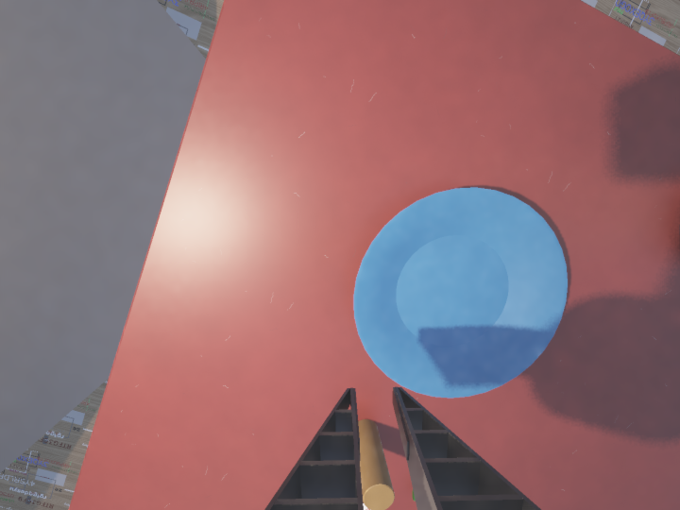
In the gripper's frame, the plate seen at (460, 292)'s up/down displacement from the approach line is 0.02 metres up.
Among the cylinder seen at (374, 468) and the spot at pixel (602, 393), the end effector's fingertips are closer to the cylinder seen at (374, 468).
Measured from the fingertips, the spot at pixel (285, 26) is 0.25 metres away.
